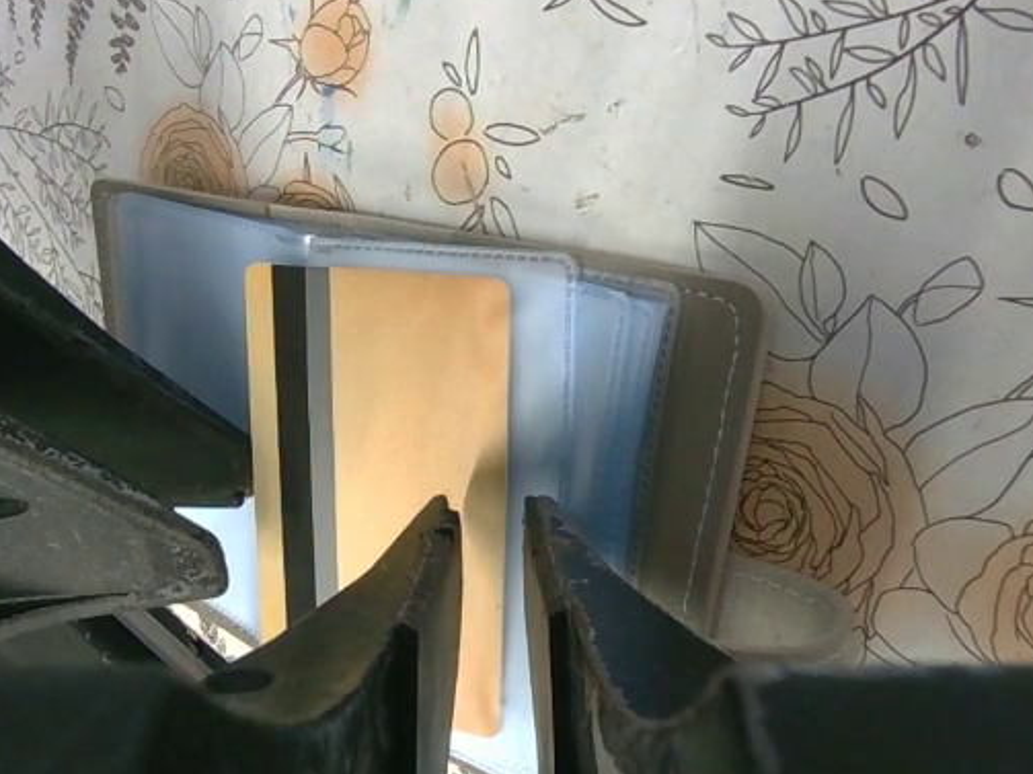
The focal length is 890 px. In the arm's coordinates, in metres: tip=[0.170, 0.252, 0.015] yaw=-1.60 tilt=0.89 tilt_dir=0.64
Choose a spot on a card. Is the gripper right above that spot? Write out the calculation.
Card: at (409, 376)
Where the gripper would land: (505, 512)
Offset right in the picture ≈ -0.019 m
Offset up in the picture ≈ 0.021 m
Picture right, in the arm's axes = (cos(yaw), sin(yaw)) = (cos(-1.60), sin(-1.60)) = (-0.029, -1.000)
Picture up, in the arm's axes = (-sin(yaw), cos(yaw)) = (1.000, -0.029)
Move = offset right × picture right + offset up × picture up = -0.019 × (-0.029, -1.000) + 0.021 × (1.000, -0.029) = (0.022, 0.018) m
New position = tip + move = (0.170, 0.252) + (0.022, 0.018) = (0.192, 0.270) m
Length of the move = √(0.022² + 0.018²) = 0.028 m
Lined up (within 0.02 m)? 0.028 ≥ 0.02, so no
